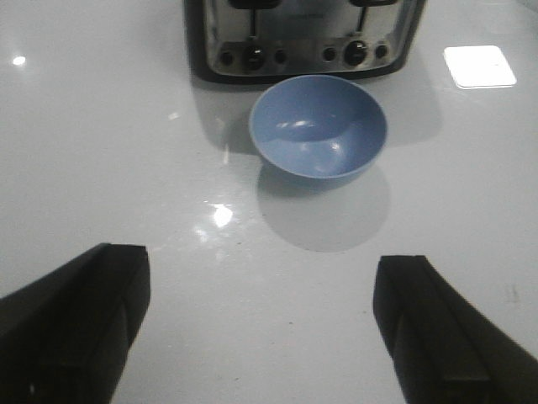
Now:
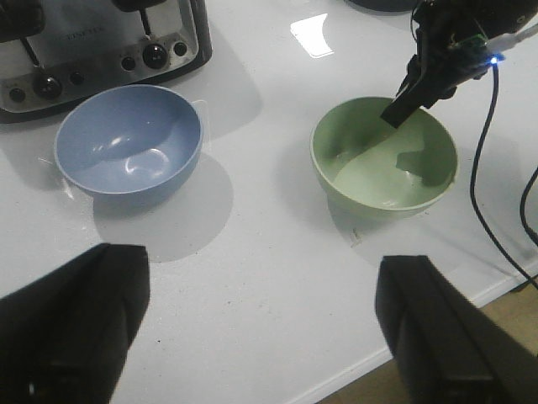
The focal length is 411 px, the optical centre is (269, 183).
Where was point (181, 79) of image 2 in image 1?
[368, 81]
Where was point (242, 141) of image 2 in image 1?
[413, 159]
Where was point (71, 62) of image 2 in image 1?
[281, 41]
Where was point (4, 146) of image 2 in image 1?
[199, 99]
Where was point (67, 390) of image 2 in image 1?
on the gripper
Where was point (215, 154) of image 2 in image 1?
[383, 163]
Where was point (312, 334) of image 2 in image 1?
hidden
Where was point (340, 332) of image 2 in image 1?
hidden
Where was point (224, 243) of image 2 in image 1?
[372, 253]
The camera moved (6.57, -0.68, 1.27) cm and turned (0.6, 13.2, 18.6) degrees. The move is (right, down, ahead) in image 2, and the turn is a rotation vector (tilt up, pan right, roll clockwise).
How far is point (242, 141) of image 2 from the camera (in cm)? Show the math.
Match in image 1: (413, 159)
Lens distortion: small
With the camera's turn undone = (413, 159) rotated by (-0.6, -13.2, -18.6) degrees = (301, 137)
Shift in x = 301 - 242 = 59 px
Pixels from centre = 301 - 269 = 32 px
Depth = (focal length × move right - pixels from centre × move ahead) / shift = (411 × 6.57 - 32 × 1.27) / 59 = (2700.27 - 40.64) / 59 = 2659.63 / 59 = 45.1 cm
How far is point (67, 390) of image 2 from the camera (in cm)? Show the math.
Match in image 1: it moves with the camera, so can't triangulate
Depth ≈ 6.9 cm
